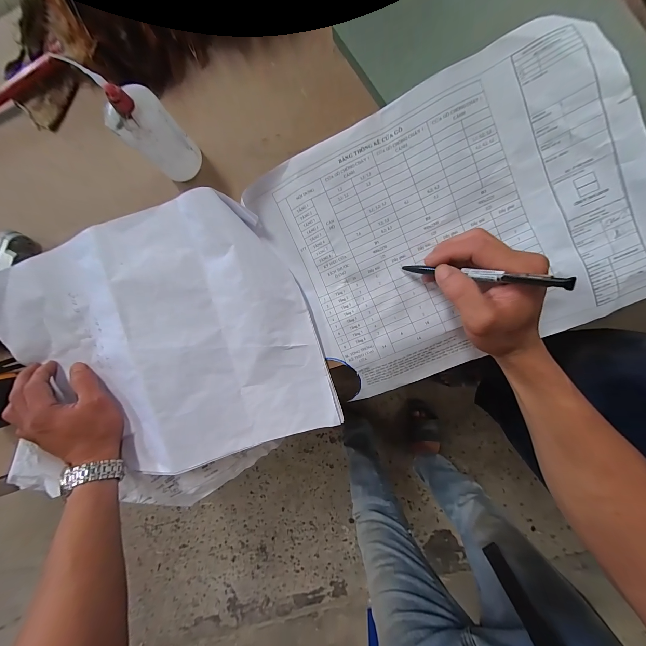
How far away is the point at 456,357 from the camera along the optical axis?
322 millimetres

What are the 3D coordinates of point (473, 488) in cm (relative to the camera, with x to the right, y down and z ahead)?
(40.4, 44.5, 73.3)

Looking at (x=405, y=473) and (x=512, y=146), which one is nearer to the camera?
(x=512, y=146)

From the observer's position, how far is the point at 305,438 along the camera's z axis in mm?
1149

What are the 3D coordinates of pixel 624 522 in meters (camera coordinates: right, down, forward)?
(0.258, 0.170, 0.233)

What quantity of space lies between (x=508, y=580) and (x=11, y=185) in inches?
36.50

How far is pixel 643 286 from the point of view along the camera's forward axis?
28.0 centimetres

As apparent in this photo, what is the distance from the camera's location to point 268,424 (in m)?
0.336

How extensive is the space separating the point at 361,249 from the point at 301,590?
150.4 cm

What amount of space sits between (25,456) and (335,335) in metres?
0.451

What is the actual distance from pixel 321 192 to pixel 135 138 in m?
0.185

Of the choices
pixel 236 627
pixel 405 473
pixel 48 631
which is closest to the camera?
pixel 48 631

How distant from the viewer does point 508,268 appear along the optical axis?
224 millimetres

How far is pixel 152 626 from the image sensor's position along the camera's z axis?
1.308 meters

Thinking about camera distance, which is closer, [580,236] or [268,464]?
[580,236]

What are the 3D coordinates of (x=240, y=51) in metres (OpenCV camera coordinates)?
(-0.101, -0.332, 0.333)

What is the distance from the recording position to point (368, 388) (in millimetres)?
338

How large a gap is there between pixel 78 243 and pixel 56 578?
33.0 cm

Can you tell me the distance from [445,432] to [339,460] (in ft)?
1.454

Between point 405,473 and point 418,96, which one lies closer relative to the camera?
point 418,96

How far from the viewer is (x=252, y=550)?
120.7 cm

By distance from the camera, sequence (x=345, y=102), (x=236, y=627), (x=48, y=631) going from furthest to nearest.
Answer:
1. (x=236, y=627)
2. (x=345, y=102)
3. (x=48, y=631)

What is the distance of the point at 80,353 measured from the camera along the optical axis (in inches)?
14.24
